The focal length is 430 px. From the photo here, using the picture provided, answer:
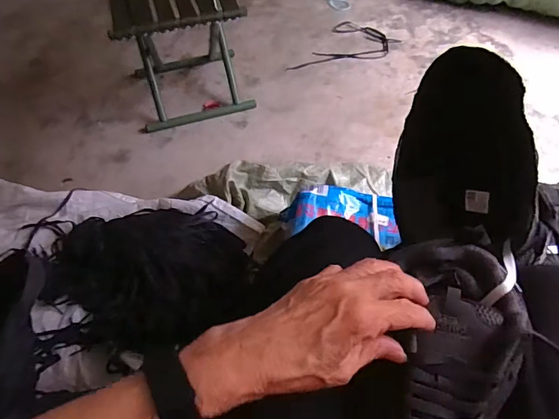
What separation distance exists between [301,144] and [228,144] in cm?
19.4

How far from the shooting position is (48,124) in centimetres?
112.8

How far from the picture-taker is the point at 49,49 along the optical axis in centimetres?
133.6

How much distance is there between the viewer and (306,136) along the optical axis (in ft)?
3.694

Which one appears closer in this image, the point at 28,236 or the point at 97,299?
the point at 97,299

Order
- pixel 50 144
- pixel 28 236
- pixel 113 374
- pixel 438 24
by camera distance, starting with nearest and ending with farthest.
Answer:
pixel 113 374, pixel 28 236, pixel 50 144, pixel 438 24

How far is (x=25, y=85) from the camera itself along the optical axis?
1.240 m

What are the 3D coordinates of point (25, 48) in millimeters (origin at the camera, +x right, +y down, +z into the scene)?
(-806, -512, 1330)

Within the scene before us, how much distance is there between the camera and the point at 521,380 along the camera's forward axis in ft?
1.139

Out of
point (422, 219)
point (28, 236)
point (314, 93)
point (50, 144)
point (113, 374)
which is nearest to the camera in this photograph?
point (422, 219)

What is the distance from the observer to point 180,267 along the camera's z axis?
0.767 m

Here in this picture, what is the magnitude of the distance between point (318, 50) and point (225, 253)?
84.1 centimetres

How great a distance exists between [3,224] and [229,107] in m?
0.632

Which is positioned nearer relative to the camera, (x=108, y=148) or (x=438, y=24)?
(x=108, y=148)

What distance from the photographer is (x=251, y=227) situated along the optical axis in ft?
2.950

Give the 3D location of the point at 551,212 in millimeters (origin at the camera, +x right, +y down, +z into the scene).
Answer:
(291, 3, 456)

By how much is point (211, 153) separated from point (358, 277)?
85.9 cm

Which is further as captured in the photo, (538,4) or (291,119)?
(538,4)

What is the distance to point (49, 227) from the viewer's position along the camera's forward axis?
3.104 ft

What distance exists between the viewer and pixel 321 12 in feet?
4.762

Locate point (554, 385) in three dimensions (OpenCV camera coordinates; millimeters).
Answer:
(211, 135, 333)

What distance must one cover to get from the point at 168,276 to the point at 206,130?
0.502 metres

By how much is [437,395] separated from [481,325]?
6.3 cm
